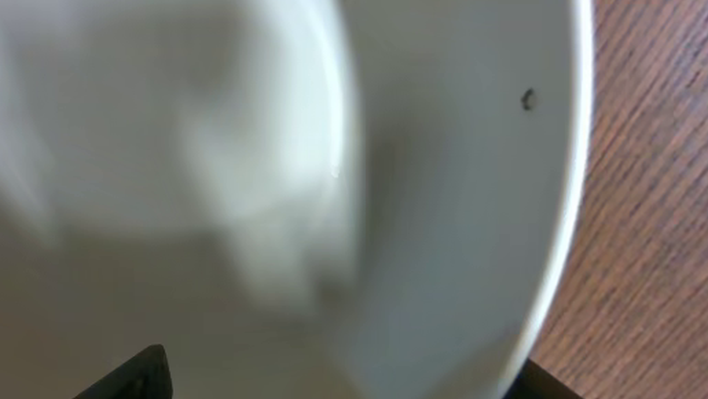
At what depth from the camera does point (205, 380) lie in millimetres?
131

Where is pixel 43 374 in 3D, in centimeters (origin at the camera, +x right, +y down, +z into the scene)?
(-10.1, 5.7, 13.5)

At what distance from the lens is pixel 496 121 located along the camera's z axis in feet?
0.257

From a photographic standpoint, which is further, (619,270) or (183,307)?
(183,307)

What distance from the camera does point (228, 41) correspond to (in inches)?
4.21

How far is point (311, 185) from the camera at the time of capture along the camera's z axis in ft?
0.380

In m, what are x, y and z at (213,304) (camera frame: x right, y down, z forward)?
(-0.043, 0.032, 0.132)

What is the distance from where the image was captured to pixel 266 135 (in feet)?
0.373

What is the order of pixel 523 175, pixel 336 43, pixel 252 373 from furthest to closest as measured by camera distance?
pixel 252 373, pixel 336 43, pixel 523 175

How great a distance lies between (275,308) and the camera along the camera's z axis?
12.8 cm

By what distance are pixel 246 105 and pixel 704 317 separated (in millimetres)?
118

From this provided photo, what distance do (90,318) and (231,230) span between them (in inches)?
2.44

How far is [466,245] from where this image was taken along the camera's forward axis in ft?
0.282

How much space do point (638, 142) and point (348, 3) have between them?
6.8 centimetres

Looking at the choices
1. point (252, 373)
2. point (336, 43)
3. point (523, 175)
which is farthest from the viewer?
point (252, 373)

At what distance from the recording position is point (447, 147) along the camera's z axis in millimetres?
91

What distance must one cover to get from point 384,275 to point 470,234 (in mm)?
31

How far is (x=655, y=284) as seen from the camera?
0.349 feet

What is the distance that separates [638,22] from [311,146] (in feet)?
0.237

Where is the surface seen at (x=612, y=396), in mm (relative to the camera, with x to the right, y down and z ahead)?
(65, 50, 118)

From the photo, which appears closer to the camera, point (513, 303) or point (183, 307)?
point (513, 303)

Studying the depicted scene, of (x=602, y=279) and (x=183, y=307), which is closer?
(x=602, y=279)

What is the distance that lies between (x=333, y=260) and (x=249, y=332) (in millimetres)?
36
